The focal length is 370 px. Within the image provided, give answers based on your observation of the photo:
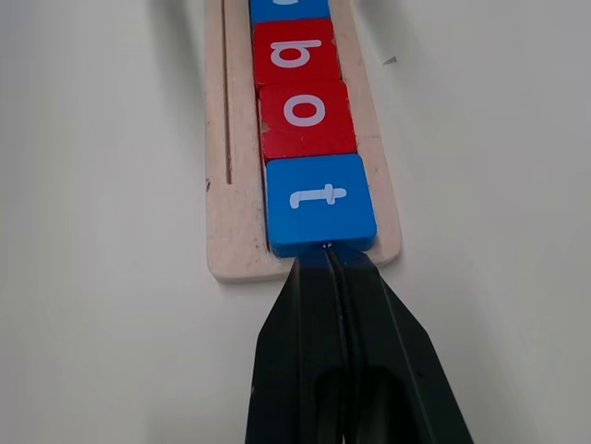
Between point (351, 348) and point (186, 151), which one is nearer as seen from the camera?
point (351, 348)

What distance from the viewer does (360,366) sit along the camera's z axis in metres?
0.06

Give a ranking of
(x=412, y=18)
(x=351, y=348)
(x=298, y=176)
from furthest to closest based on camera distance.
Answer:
(x=412, y=18) → (x=298, y=176) → (x=351, y=348)

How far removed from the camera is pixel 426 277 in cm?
11.8

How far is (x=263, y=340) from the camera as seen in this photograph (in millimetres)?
69

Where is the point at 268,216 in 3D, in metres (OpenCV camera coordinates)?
(-0.007, -0.002, 0.109)

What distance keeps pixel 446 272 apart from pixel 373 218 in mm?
33

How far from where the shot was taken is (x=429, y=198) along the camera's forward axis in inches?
5.00

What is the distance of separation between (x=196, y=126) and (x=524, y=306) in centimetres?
12.9

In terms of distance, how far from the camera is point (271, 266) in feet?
0.37

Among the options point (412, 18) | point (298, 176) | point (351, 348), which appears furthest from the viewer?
point (412, 18)

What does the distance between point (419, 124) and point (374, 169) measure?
32 millimetres

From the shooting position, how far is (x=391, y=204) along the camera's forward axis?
120 millimetres

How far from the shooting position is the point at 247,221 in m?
0.12

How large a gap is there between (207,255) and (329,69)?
0.252 ft

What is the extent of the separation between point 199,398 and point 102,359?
0.03 m

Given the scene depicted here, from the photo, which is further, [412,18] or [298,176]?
[412,18]

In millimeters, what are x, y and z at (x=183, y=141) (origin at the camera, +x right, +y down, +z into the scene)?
(-40, -30, 136)

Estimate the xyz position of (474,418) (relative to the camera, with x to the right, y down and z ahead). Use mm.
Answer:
(53, 57, 105)

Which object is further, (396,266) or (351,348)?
(396,266)

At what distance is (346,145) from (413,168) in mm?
30

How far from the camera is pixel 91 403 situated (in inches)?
4.26

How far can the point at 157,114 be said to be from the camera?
5.53 inches
